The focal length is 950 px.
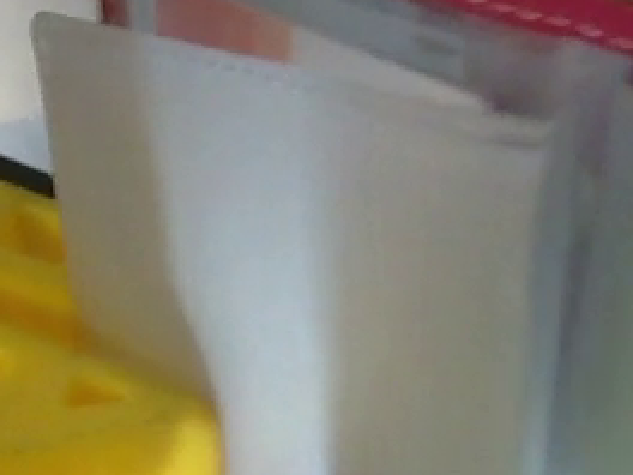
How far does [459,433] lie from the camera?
8.6cm

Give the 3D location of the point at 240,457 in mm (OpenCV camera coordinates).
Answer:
(-8, 24, 102)

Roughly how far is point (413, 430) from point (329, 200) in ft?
0.077

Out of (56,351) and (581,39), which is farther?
(56,351)

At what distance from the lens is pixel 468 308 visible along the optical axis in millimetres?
80

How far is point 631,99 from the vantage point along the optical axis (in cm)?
7.0

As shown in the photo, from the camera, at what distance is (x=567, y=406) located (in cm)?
8.2

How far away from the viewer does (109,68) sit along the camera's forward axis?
0.305 ft

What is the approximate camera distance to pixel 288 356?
92mm

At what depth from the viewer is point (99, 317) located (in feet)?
0.342

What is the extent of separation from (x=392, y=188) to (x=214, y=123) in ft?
0.063

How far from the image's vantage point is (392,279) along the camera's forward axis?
8.2cm

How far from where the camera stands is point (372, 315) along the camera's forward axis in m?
0.085

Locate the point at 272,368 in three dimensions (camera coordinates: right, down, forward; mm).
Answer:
(-5, 13, 94)

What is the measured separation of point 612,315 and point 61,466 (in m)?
0.050

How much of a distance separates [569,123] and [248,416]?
0.151 feet

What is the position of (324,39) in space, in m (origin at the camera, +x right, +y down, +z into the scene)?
(0.001, -0.019, 0.093)

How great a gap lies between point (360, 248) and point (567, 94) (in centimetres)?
2.1
